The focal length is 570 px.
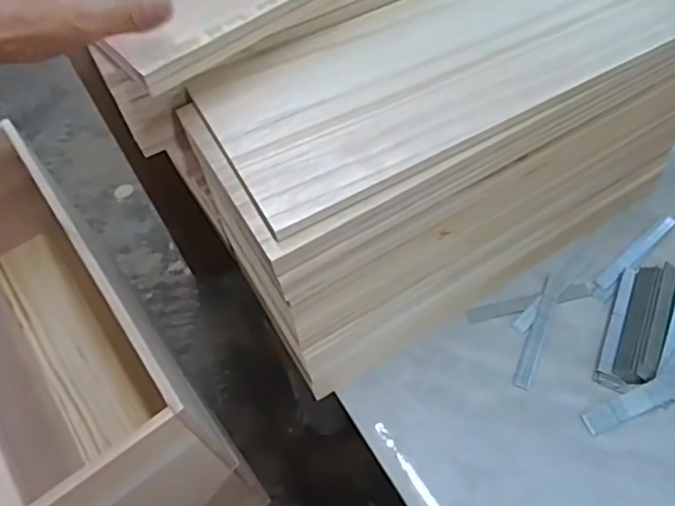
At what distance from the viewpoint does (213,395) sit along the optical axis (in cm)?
122.3

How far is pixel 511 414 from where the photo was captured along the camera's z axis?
46.3 centimetres

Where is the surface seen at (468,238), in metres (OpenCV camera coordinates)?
(0.100, -0.011, 0.427)

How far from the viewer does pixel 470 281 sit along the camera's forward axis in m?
0.486

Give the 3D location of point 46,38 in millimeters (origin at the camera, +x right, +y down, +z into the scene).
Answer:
(-157, -116, 311)

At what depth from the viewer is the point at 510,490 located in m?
0.436

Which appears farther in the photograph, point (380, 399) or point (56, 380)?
point (56, 380)

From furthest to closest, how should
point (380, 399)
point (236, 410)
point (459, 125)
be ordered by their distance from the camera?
point (236, 410)
point (380, 399)
point (459, 125)

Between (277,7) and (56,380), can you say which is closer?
(277,7)

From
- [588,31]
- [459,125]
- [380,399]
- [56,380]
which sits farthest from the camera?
[56,380]

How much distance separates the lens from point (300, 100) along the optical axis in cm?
39.9

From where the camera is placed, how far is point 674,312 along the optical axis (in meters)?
0.494

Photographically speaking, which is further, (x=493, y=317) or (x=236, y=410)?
(x=236, y=410)

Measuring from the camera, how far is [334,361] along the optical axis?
0.455 metres

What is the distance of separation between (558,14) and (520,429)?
1.072 ft

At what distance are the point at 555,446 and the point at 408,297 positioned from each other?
16.7cm

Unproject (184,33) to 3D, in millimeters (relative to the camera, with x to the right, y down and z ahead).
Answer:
(-99, -144, 371)

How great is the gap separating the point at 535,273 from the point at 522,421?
5.57 inches

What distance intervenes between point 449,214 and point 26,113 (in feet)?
5.719

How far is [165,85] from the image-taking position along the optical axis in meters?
0.362

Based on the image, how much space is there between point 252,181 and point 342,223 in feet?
0.202

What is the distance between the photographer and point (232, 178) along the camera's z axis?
1.198 feet

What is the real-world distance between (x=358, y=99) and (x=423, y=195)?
0.086m
